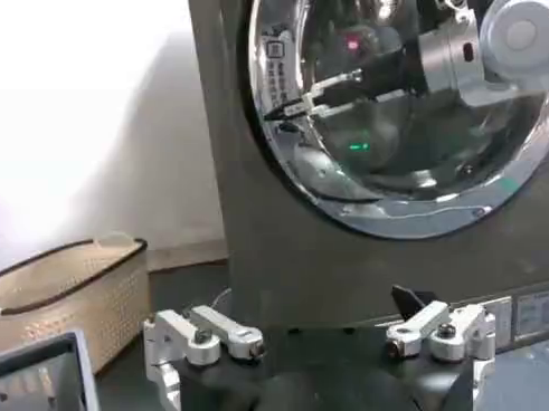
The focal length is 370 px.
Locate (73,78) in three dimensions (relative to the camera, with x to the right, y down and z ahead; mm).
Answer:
(-688, -435, 1313)

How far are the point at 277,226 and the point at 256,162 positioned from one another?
0.11 m

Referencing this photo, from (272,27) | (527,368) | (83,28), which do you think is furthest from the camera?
(83,28)

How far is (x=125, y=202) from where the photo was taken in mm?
1416

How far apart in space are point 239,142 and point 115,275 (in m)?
0.49

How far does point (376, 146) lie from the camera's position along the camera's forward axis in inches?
22.63

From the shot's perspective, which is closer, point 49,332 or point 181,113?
point 49,332

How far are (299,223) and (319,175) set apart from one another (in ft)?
0.31

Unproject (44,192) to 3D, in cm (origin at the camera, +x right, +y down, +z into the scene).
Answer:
(-81.5, -4.5, 136.0)

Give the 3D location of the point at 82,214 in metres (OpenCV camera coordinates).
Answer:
(-0.702, 0.035, 1.396)

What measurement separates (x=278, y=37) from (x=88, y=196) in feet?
3.75

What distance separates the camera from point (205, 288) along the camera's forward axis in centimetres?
121.1

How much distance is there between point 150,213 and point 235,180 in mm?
957

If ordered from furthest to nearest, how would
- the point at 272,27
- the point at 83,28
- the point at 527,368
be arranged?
the point at 83,28 > the point at 527,368 > the point at 272,27

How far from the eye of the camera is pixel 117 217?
141.9cm

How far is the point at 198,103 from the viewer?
4.600ft

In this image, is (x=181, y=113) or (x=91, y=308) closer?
(x=91, y=308)

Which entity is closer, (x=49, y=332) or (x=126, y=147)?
(x=49, y=332)

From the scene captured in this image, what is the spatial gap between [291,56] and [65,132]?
1.13 meters

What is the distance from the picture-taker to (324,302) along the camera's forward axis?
0.62m

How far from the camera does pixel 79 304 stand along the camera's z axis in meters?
0.75

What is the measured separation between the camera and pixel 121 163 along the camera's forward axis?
1.39 m

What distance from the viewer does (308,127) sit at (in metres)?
0.53
